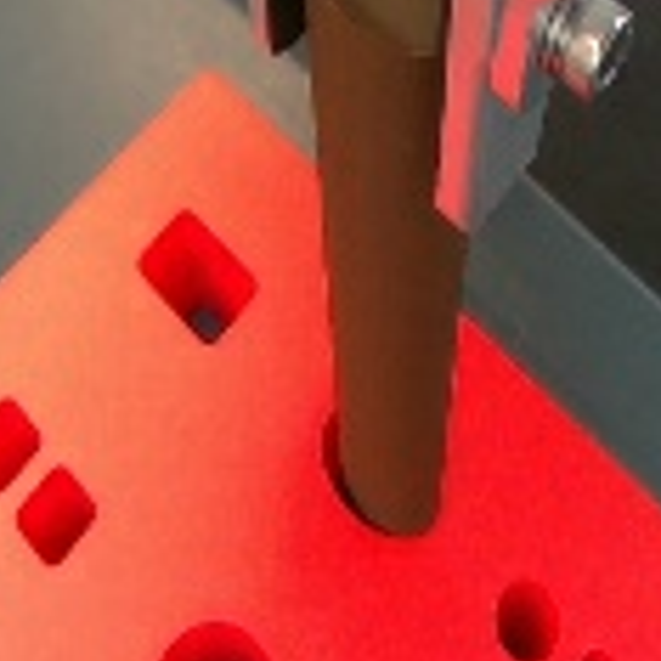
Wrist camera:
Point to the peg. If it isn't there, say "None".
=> (386,223)
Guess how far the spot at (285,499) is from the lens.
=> about 25.9 centimeters
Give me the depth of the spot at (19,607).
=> about 24.6 centimeters
